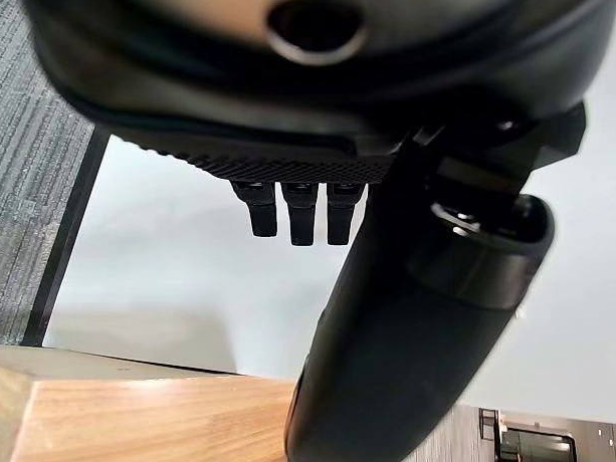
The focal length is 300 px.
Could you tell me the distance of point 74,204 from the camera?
58.7 centimetres

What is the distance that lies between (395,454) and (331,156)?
0.316 feet

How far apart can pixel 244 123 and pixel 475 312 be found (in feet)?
0.20

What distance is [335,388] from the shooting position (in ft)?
0.28

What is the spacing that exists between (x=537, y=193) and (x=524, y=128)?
0.611ft

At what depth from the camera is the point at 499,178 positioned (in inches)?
2.50

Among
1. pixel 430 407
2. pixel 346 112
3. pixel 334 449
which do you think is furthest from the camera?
pixel 334 449

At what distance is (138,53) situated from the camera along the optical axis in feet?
0.18

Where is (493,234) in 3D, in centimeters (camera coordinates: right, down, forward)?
(3.7, 0.1, 5.9)

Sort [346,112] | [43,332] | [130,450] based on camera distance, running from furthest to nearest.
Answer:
[43,332] > [130,450] > [346,112]

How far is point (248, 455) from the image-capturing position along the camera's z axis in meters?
0.26

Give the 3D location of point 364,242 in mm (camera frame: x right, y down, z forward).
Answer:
(14, 3, 73)

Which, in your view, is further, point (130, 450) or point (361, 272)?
point (130, 450)

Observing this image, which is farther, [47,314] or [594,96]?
[47,314]

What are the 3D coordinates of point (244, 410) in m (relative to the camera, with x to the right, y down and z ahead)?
(-0.055, 0.157, 0.264)

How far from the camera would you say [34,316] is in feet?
1.74

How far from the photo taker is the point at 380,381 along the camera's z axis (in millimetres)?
80

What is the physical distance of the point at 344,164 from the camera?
0.08 meters

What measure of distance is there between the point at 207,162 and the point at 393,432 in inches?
3.70

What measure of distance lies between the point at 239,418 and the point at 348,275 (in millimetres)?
244

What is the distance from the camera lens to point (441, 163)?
6.3cm

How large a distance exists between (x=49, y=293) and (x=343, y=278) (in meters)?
0.66

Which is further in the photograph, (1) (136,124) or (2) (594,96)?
(2) (594,96)
